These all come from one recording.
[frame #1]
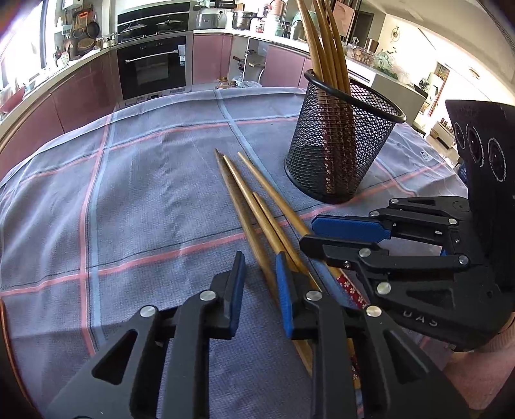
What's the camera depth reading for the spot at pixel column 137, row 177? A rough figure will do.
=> ~0.15 m.
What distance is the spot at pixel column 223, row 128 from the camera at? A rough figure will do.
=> ~0.22 m.
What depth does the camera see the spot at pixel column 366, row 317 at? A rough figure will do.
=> ~0.06 m.
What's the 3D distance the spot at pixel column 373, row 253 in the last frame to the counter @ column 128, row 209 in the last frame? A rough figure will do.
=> ~0.17 m.
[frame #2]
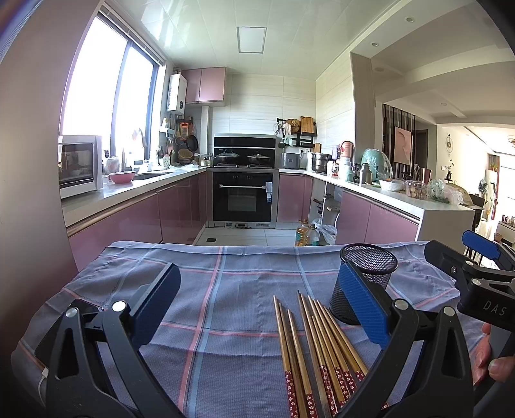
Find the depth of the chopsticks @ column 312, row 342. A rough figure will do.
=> ~0.20 m.
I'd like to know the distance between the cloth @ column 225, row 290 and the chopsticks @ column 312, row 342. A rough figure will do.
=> ~0.17 m.
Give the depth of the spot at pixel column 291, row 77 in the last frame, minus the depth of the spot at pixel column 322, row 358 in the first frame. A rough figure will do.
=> 2.54 m.
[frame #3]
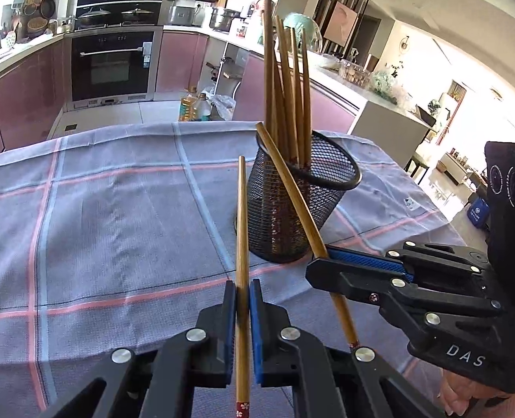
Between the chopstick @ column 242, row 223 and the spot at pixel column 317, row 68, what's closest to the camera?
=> The chopstick @ column 242, row 223.
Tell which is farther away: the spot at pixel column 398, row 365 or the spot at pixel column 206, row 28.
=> The spot at pixel column 206, row 28.
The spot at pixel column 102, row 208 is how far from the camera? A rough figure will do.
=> ~0.19 m.
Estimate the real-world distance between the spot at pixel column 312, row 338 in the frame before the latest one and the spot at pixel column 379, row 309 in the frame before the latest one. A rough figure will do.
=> ~0.19 m.
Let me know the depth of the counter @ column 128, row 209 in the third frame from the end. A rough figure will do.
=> ~0.13 m.
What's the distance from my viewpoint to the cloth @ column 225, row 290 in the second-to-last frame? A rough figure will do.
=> ~0.30 m.
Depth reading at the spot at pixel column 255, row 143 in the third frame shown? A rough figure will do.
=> ~0.35 m.
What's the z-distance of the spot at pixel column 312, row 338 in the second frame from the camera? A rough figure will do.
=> ~0.21 m.
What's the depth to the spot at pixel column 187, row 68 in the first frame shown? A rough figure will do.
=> ~1.66 m.
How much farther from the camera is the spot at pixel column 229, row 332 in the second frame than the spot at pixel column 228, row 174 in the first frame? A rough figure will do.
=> 0.05 m.
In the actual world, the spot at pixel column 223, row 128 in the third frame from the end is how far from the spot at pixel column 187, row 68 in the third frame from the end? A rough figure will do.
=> ~2.17 m.
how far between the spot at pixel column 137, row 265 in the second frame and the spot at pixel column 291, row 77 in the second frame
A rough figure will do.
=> ~3.22 m.
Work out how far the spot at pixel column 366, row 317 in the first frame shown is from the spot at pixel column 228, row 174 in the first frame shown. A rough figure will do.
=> ~0.15 m.
